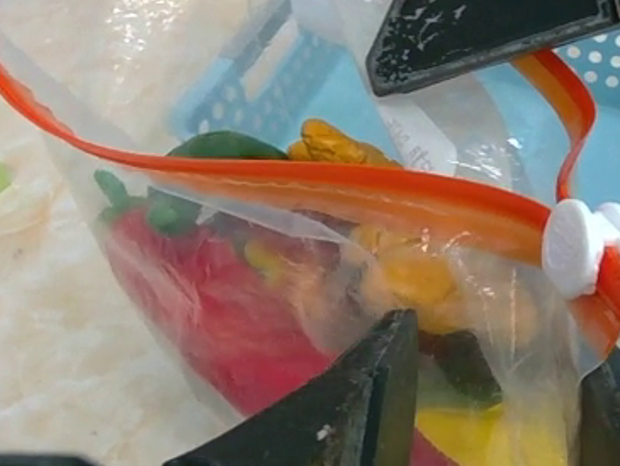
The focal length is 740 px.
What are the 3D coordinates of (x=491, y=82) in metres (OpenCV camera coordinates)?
(0.056, -0.047, 0.221)

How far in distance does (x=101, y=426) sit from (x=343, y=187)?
10.53 inches

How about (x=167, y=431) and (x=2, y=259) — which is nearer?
(x=167, y=431)

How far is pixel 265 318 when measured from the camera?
174 mm

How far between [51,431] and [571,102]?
0.942 ft

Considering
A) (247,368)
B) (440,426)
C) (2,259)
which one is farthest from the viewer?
(2,259)

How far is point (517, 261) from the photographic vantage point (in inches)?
5.10

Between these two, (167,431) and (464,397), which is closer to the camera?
(464,397)

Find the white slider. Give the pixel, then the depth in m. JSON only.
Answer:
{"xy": [588, 244], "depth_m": 0.102}

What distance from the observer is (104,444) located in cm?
36.5

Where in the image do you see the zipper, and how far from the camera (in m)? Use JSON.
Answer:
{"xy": [262, 179], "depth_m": 0.152}

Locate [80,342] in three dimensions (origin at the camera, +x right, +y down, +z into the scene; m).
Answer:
(-0.112, 0.056, 0.406)

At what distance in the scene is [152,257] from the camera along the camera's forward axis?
0.633 ft

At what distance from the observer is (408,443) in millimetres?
139

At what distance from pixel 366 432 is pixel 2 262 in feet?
1.27

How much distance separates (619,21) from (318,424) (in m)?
0.13

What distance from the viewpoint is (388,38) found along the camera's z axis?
0.716 ft

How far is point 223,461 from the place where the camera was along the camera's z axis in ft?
0.26

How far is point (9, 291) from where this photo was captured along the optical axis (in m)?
0.43
